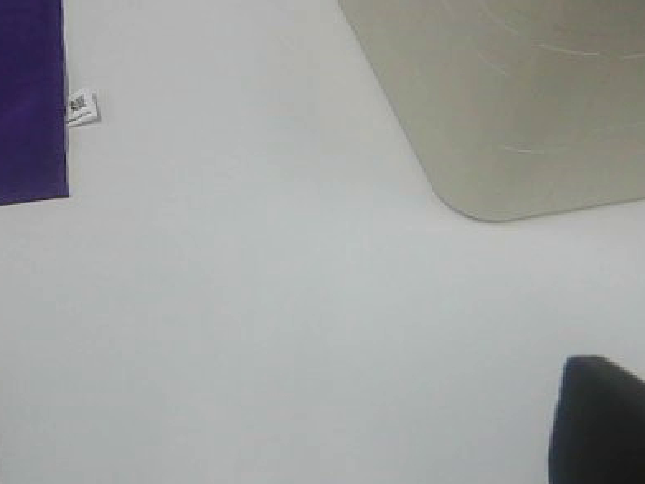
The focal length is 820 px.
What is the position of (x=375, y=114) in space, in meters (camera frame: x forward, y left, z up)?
(0.504, -0.032, 0.078)

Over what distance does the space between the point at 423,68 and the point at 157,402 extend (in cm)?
22.1

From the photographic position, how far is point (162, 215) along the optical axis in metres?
0.436

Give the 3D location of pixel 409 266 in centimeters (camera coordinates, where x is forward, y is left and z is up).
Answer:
(43.7, -4.6, -1.3)

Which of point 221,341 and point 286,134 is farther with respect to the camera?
point 286,134

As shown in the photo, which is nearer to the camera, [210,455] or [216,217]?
[210,455]

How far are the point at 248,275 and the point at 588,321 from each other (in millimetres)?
173

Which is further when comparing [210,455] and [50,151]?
[50,151]

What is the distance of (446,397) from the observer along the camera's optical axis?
0.393 meters

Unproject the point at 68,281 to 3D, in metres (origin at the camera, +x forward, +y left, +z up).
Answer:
(0.404, 0.126, -0.020)

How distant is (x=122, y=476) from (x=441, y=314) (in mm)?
172

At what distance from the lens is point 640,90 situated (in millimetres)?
390

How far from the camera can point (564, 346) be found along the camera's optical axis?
0.420 meters

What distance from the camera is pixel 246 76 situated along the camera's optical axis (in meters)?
0.511

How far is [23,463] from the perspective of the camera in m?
0.347

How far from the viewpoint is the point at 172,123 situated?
478 millimetres

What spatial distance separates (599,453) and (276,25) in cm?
47.1

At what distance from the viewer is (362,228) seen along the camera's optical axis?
0.448 meters

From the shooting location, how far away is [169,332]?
1.294 ft

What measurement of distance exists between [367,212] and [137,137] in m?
0.138

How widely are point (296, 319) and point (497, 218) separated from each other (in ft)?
0.421
